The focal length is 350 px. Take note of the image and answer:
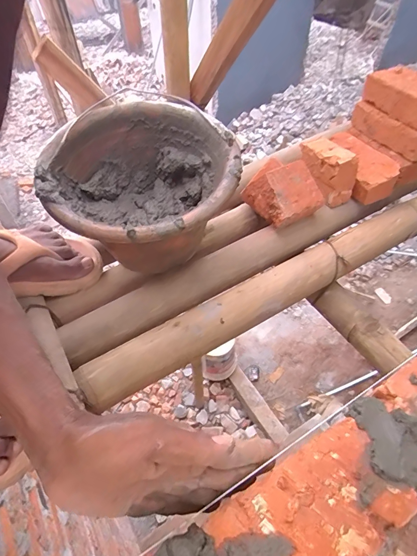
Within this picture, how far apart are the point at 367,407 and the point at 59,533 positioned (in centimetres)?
98.0

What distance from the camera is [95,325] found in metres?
0.48

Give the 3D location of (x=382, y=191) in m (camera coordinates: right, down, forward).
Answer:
(0.294, -0.146, 0.582)

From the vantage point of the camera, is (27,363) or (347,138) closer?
(27,363)

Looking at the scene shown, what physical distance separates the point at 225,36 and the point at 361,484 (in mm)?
850

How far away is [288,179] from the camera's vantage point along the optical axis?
1.800 feet

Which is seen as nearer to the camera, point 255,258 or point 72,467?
point 72,467

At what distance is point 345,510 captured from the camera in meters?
0.26

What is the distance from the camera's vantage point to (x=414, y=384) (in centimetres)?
32.5

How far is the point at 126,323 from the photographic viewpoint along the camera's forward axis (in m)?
0.48

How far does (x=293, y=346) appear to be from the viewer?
2.82 m

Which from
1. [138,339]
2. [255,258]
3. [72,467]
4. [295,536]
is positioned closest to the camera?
[72,467]

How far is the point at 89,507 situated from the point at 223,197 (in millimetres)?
325

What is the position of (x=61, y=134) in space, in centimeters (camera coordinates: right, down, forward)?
(-19.7, -19.4, 46.5)

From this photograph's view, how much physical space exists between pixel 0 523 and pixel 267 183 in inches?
31.82

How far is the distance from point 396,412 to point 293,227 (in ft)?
1.06

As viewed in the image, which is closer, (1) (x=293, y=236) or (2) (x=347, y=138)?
(1) (x=293, y=236)

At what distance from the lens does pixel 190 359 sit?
1.535 feet

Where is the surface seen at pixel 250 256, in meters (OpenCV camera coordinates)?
(0.066, -0.034, 0.541)

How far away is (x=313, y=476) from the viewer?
10.94 inches

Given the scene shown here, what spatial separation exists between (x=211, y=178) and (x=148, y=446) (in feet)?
1.25

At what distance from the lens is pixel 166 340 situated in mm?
454

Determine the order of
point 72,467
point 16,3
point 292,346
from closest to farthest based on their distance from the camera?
1. point 72,467
2. point 16,3
3. point 292,346
